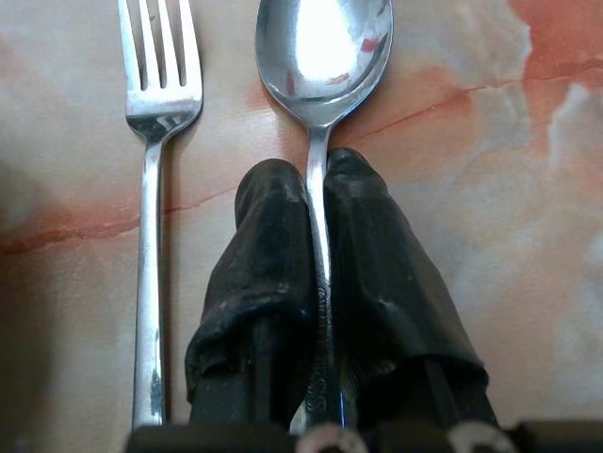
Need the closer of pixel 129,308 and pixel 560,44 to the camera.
pixel 129,308
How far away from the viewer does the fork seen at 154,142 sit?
about 106 mm
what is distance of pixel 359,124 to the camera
about 112 mm
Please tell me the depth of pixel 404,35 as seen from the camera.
about 118 mm
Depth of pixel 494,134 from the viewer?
about 110 mm
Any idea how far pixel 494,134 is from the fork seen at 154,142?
about 98 mm
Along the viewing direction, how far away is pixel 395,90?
about 113 mm
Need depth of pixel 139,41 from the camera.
about 121 mm
